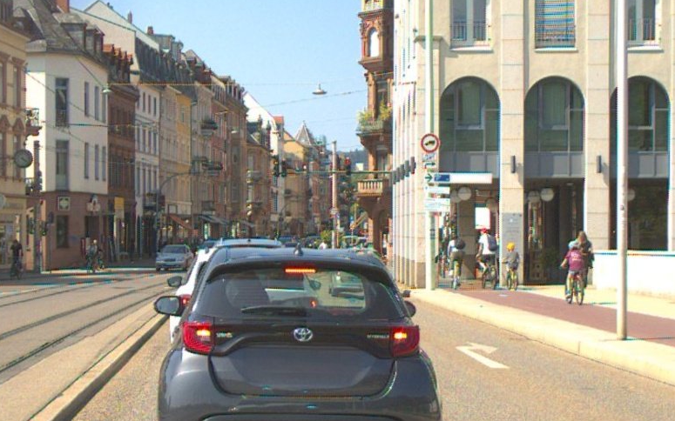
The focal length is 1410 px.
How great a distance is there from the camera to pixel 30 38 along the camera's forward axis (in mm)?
76032

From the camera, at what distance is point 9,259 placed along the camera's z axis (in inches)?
2883

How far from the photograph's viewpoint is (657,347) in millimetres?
18910

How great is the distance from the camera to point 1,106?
71812mm

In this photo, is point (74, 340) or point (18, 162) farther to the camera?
point (18, 162)

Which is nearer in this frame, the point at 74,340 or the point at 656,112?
the point at 74,340

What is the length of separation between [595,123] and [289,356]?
40570 millimetres

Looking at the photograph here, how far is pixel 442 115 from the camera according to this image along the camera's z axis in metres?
50.7

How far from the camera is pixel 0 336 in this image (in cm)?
2245

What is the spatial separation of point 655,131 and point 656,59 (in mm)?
2345

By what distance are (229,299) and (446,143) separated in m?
40.0

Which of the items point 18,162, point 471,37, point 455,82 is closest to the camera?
point 455,82

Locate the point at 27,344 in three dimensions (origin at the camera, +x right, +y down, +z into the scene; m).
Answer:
(-4.57, 1.89, 20.55)

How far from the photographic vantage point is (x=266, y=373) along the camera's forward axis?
831 centimetres

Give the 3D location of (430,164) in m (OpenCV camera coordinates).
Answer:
(2.91, -1.34, 44.04)

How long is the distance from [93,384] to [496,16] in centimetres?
3541

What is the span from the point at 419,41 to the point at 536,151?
210 inches

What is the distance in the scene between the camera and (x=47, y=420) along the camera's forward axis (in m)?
11.2

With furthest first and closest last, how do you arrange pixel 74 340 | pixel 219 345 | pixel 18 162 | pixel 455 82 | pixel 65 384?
pixel 18 162, pixel 455 82, pixel 74 340, pixel 65 384, pixel 219 345

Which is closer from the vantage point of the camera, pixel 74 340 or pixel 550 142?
pixel 74 340

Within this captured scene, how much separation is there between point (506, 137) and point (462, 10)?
791cm

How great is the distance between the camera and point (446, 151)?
48.0 meters

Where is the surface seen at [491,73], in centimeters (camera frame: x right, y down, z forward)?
(519, -441, 4780)
